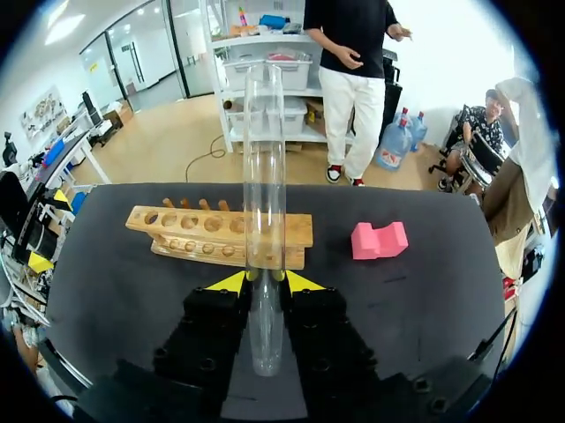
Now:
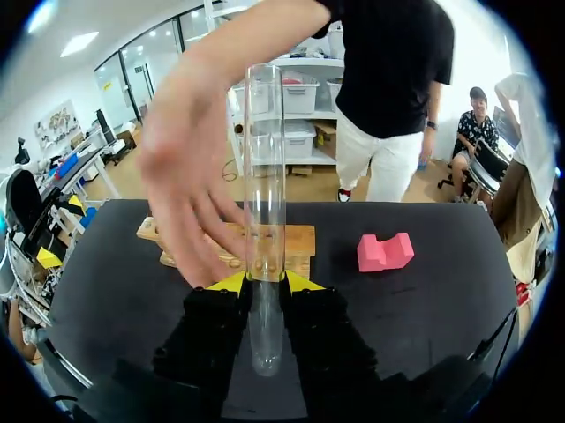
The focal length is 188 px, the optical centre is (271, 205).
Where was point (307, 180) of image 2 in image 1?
[297, 156]
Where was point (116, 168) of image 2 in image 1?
[104, 150]
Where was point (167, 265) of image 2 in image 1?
[158, 254]
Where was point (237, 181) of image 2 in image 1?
[225, 157]
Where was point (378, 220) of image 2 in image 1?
[372, 207]
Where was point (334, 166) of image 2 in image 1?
[325, 144]
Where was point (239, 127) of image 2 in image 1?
[228, 103]
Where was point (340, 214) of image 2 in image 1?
[335, 200]
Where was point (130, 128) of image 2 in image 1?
[116, 107]
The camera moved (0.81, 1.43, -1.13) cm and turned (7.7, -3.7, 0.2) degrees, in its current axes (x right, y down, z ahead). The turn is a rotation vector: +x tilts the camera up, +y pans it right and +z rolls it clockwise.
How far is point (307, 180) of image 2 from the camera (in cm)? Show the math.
Match in image 1: (297, 156)
Lens distortion: small
Corrected for the turn = (297, 156) rotated by (-7.7, 3.7, -0.2) degrees = (309, 182)
Shift in x = 309 - 307 = 2 px, too small to triangulate
Depth ≈ 156.1 cm
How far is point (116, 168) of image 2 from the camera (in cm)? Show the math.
Match in image 1: (104, 150)
Lens distortion: too large to triangulate
Depth ≈ 234.8 cm
